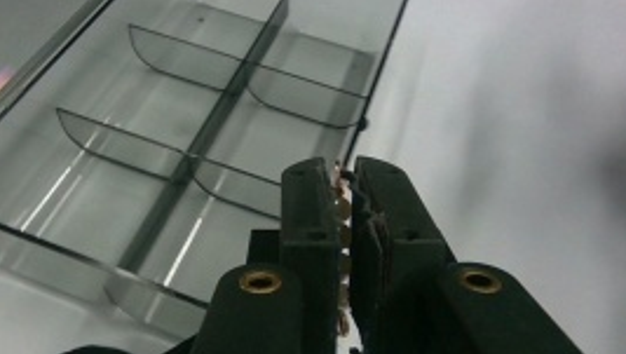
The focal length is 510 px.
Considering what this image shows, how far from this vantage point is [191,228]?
0.210 metres

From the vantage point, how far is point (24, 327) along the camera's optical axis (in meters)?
0.179

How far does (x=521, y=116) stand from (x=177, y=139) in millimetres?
178

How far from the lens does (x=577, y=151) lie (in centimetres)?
26.3

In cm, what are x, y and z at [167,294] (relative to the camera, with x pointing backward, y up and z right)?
(-14.7, -3.4, -4.3)

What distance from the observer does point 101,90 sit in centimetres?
23.6

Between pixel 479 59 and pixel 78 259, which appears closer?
pixel 78 259

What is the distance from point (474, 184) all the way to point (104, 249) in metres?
0.167

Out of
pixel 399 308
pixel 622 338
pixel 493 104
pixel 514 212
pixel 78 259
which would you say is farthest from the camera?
pixel 493 104

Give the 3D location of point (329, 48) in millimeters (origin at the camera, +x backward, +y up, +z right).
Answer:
(-283, 71, 9)

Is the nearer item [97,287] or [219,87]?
[97,287]

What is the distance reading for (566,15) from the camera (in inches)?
13.04

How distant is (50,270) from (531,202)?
205 millimetres

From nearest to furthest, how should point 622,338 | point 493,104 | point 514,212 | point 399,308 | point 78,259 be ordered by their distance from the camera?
point 399,308 → point 78,259 → point 622,338 → point 514,212 → point 493,104

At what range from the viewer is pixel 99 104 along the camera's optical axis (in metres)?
0.237

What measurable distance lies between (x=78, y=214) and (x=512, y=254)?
0.606 ft

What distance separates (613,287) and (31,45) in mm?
301

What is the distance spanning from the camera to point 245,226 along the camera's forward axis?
213 mm

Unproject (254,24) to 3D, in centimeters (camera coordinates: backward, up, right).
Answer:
(-28.5, 8.5, -3.3)

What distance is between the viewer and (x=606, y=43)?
0.319 meters

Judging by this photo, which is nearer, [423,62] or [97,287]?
[97,287]

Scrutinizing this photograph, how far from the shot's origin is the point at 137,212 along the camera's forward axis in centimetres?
21.0

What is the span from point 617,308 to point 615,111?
121 millimetres
